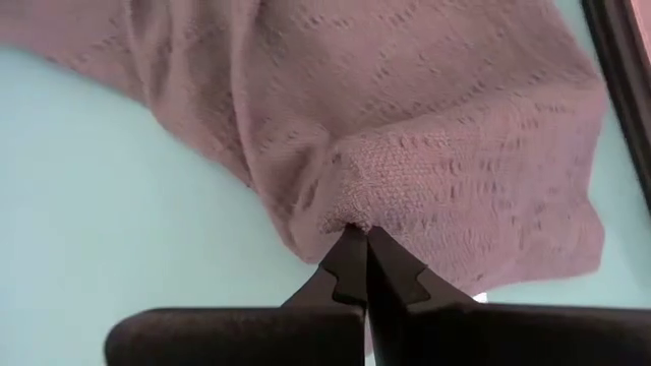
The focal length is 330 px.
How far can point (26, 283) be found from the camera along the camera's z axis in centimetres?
21.3

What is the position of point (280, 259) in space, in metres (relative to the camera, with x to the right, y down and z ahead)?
(-0.032, 0.053, 0.231)

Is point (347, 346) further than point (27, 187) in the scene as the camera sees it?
No

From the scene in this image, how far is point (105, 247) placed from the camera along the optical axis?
0.218 metres

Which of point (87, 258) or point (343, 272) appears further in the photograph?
point (87, 258)

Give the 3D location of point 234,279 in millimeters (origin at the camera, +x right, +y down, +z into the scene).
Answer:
(-64, 65, 228)

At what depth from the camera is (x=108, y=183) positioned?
0.219 metres

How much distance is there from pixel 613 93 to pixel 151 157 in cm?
35.7

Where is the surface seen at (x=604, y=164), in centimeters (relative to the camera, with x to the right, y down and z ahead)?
(23.0, -1.7, 27.0)

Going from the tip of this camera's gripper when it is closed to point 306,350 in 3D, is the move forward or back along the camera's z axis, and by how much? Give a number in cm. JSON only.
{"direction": "back", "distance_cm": 7.4}

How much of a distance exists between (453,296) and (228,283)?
0.194 metres

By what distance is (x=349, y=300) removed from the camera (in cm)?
6.1

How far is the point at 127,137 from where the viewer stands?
0.717 feet

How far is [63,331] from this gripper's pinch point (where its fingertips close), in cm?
22.6

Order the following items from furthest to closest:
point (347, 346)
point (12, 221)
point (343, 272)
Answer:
1. point (12, 221)
2. point (343, 272)
3. point (347, 346)

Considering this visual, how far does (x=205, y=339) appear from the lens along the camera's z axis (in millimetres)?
35

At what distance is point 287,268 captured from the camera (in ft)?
0.759

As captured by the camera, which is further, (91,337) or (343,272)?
(91,337)

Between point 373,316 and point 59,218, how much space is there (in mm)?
230

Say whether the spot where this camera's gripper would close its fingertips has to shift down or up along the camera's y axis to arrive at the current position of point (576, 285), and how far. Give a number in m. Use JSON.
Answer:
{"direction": "down", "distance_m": 0.062}

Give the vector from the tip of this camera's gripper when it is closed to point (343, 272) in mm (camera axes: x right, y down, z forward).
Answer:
(-7, 1, -38)

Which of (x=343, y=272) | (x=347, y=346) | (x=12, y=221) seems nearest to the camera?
(x=347, y=346)

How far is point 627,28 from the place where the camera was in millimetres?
251

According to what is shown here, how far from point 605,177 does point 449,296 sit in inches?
11.68

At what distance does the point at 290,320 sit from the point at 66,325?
259 mm

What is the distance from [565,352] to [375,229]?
0.220ft

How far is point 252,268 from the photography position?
23.0 centimetres
